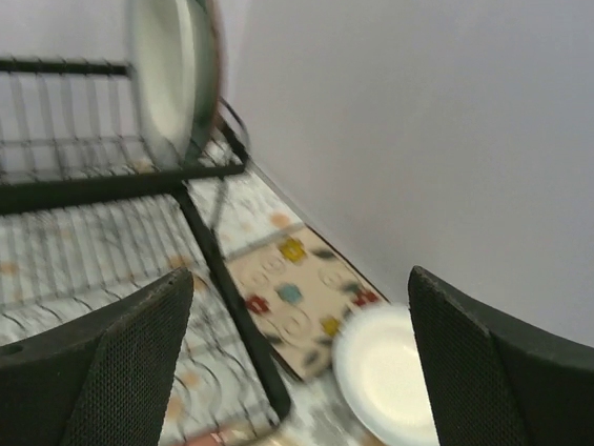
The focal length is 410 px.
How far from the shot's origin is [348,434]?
0.495 meters

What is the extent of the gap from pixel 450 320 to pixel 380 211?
0.563 meters

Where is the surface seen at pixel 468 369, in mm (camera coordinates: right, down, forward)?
(40, 34, 95)

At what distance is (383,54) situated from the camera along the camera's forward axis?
0.577 metres

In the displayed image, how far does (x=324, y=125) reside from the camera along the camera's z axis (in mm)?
696

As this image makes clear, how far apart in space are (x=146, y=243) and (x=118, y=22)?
0.329 meters

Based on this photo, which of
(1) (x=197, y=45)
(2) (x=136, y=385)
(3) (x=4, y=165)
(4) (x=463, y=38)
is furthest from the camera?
(3) (x=4, y=165)

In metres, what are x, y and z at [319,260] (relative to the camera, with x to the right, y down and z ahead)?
(0.036, 0.061, 0.674)

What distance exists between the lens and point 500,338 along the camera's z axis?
0.083 metres

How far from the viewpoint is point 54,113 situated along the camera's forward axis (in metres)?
0.631

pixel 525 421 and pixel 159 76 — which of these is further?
pixel 159 76

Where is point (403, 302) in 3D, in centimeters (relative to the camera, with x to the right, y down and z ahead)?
(17.3, 12.9, 67.0)

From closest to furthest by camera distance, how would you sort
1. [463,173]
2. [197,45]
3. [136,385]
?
[136,385] → [197,45] → [463,173]

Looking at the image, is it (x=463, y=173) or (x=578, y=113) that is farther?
(x=463, y=173)

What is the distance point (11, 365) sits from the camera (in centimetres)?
6.1

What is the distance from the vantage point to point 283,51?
716mm

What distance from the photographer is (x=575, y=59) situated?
0.414 meters

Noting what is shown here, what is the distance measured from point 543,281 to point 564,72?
24.4 cm

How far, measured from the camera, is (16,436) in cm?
6.2

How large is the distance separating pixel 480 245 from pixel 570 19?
277 millimetres

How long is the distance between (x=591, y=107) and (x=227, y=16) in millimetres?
579

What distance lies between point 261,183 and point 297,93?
0.181 meters

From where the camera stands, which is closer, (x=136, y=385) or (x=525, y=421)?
(x=525, y=421)
